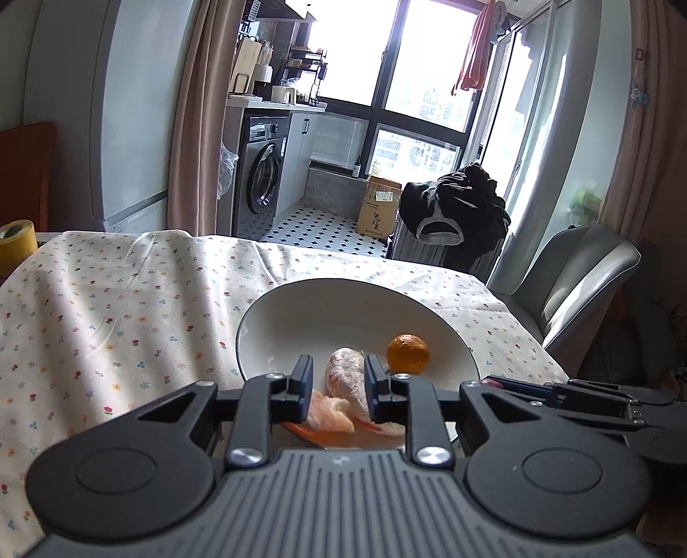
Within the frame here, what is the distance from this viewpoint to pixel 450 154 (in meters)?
2.48

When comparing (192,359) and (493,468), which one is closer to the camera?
(493,468)

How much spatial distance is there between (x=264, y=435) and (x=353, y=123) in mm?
2872

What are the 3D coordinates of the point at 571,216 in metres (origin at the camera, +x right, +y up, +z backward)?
(0.978, 0.295, -1.060)

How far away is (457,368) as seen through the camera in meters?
0.27

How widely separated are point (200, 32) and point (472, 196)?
3.793ft

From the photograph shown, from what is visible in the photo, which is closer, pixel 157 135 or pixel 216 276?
pixel 216 276

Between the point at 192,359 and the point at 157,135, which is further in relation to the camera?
the point at 157,135

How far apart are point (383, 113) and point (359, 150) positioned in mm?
405

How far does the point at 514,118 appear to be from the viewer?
158.7 centimetres

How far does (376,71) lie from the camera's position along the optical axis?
2.25 meters

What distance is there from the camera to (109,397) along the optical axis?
181 mm

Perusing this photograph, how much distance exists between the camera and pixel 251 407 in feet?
0.27

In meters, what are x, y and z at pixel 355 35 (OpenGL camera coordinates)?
(0.141, 2.146, -2.109)

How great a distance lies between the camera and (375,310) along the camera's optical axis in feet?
1.09

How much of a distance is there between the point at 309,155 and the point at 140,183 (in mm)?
1902

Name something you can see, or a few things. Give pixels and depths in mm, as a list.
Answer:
- pink segment [329,414]: 196 mm

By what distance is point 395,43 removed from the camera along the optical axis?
2047mm
